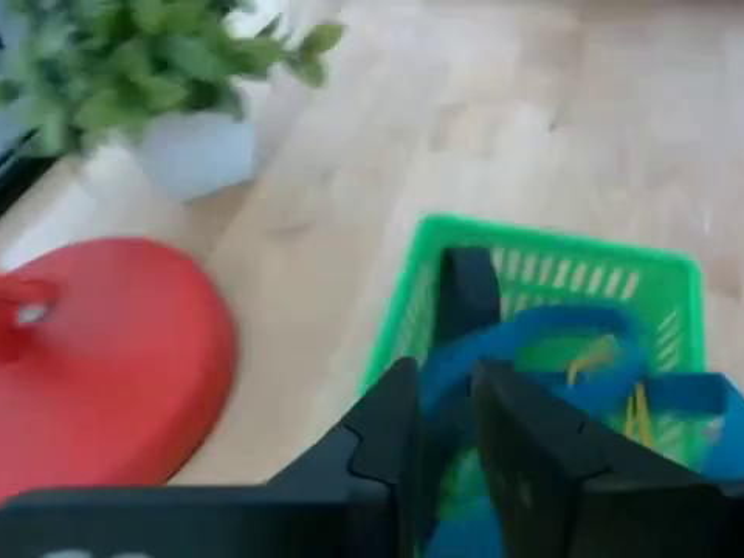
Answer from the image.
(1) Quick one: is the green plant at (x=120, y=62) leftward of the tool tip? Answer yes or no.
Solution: Yes.
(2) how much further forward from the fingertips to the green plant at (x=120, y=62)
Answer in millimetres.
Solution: I'd say 134 millimetres.
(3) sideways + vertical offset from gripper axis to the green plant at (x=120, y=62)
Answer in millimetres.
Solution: You'd move 128 millimetres to the left and 72 millimetres up.
